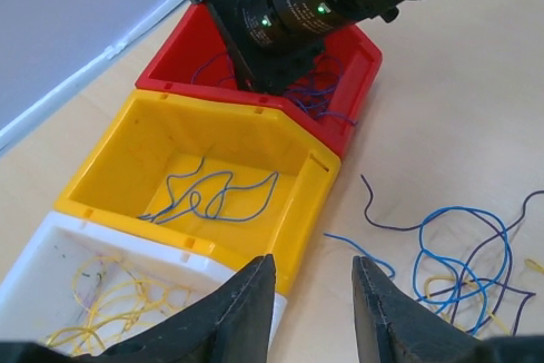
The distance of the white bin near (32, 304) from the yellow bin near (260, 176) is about 7.7 inches.
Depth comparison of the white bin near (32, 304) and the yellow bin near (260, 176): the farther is the yellow bin.
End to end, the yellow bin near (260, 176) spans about 7.1 inches.
